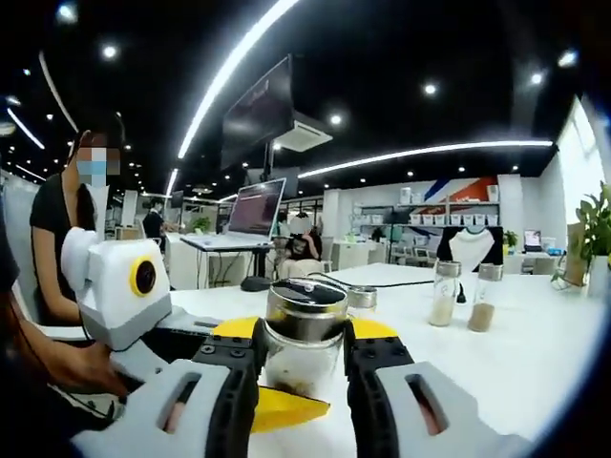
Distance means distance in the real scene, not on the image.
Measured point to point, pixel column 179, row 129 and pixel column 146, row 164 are 101.2 inches apart.
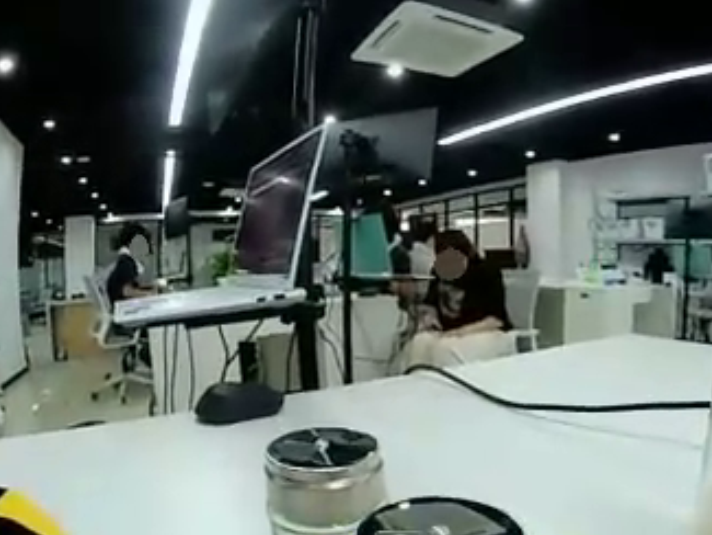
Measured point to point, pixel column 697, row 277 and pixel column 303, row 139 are 131.0 inches apart.
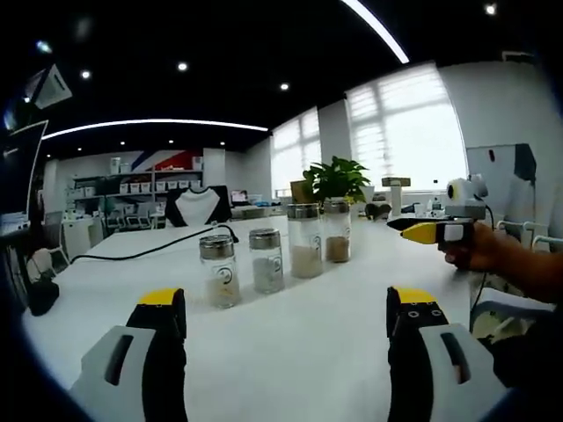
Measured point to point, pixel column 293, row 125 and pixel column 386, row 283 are 157.3 inches apart.
